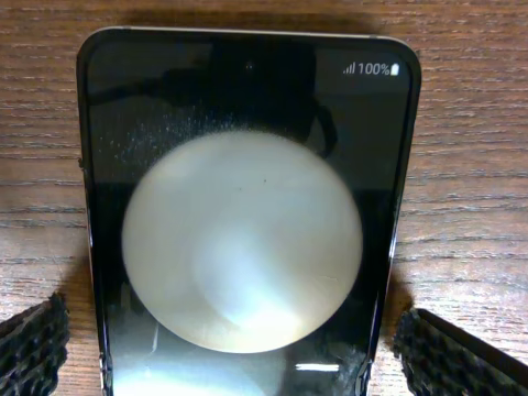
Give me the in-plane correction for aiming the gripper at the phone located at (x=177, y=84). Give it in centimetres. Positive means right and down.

(-1.2, -6.1)

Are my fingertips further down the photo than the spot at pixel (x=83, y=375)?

no

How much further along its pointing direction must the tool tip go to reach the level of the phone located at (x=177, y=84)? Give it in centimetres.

0.7

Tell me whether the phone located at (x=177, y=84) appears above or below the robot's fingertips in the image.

above

